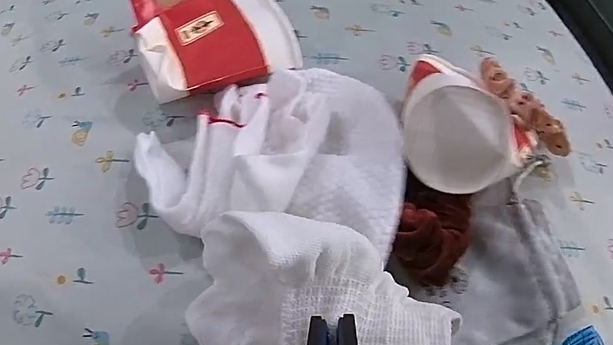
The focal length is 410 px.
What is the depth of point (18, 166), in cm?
20.3
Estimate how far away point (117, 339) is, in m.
0.17
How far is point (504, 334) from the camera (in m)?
0.19
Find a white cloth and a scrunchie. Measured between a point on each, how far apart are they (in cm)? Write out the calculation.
White cloth: at (310, 142), depth ≈ 19.3 cm
Scrunchie: at (432, 227), depth ≈ 17.8 cm
Offset across the image ≈ 6.8 cm
Depth offset = 19.3 − 17.8 = 1.5 cm
Straight-line distance = √(offset across the image² + depth offset²) = √(6.8² + 1.5²) = 7.0 cm
